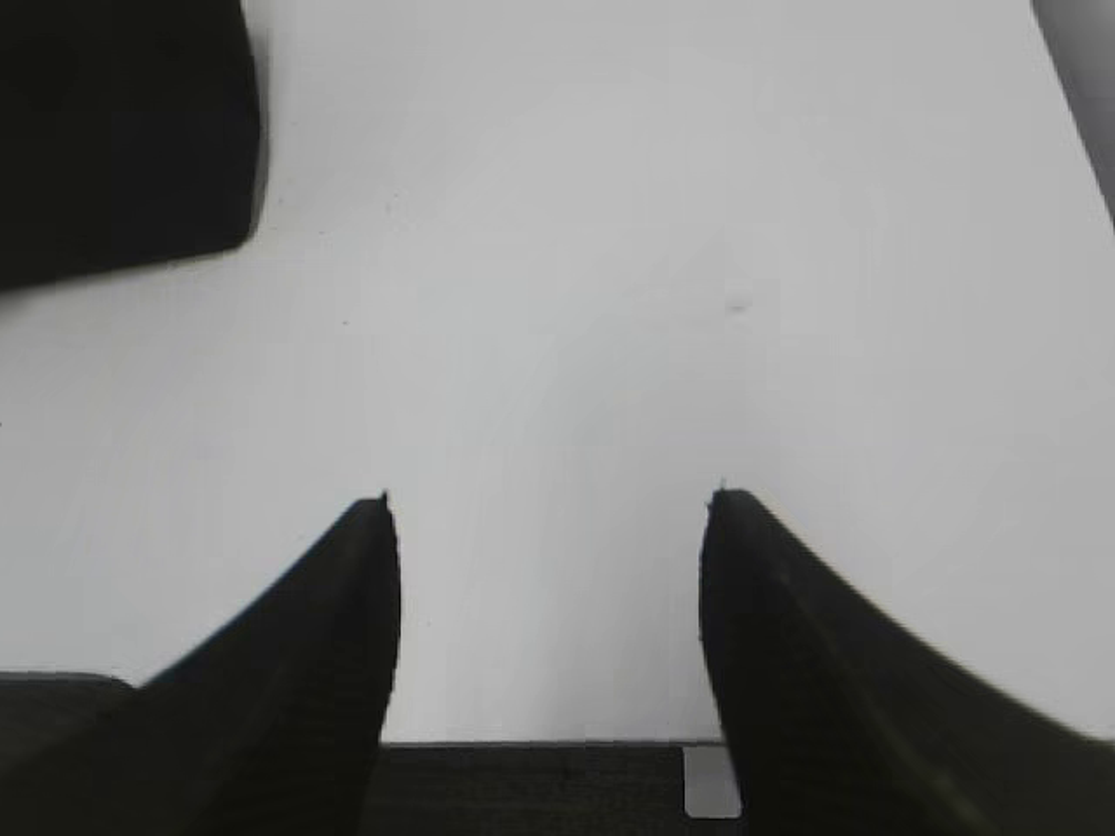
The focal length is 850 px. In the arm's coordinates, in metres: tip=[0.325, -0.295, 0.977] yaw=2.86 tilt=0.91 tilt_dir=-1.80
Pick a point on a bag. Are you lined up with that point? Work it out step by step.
Bag: at (122, 131)
Where the gripper would land if it went straight down: (581, 722)
Gap right in the picture ≈ -0.172 m
Gap up in the picture ≈ 0.212 m
Picture right, in the arm's axes = (cos(yaw), sin(yaw)) = (cos(2.86), sin(2.86)) = (-0.961, 0.278)
Picture up, in the arm's axes = (-sin(yaw), cos(yaw)) = (-0.278, -0.961)
Move = gap right × picture right + gap up × picture up = -0.172 × (-0.961, 0.278) + 0.212 × (-0.278, -0.961) = (0.106, -0.252) m
New position = tip + move = (0.325, -0.295) + (0.106, -0.252) = (0.431, -0.547) m
Distance to move = √(0.106² + (-0.252)²) = 0.273 m
Lined up (within 0.02 m)? 0.273 ≥ 0.02, so no
